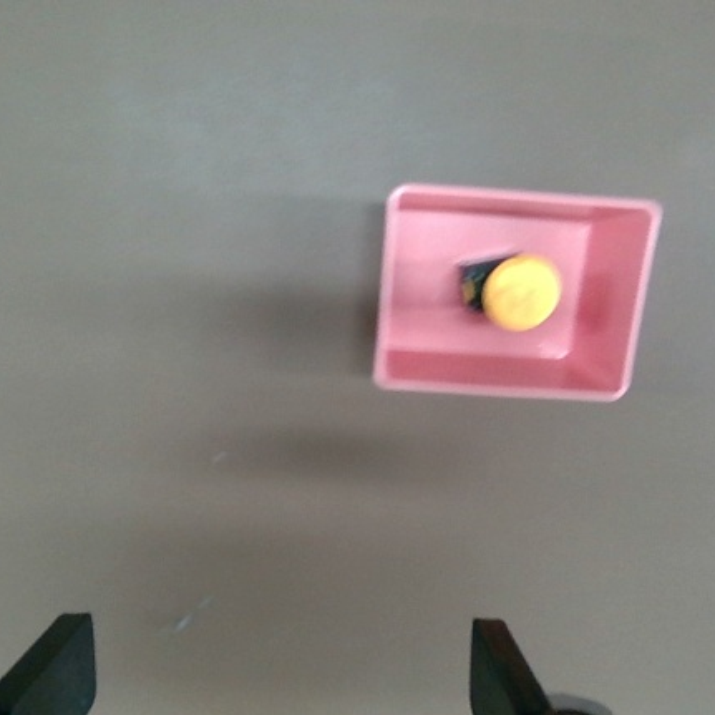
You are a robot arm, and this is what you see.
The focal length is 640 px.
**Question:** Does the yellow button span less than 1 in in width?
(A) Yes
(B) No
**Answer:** (B)

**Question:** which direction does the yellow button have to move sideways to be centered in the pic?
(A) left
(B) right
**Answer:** (A)

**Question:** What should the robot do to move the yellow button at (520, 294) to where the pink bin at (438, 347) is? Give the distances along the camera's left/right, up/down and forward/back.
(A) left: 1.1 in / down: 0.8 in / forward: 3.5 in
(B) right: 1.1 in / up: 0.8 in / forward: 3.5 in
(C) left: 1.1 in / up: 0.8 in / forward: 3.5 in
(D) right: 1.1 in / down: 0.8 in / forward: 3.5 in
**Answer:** (A)

